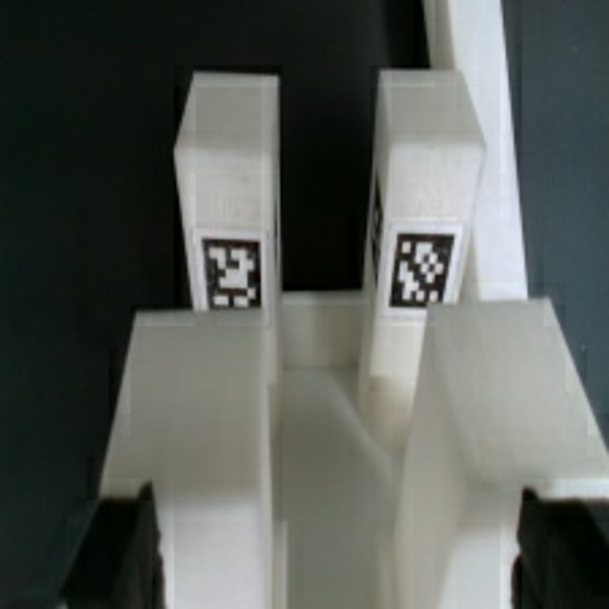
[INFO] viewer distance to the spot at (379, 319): 150mm
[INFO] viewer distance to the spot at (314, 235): 206mm
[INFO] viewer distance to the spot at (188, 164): 121mm
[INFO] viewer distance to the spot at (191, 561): 76mm
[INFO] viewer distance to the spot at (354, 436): 176mm
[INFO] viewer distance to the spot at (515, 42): 199mm
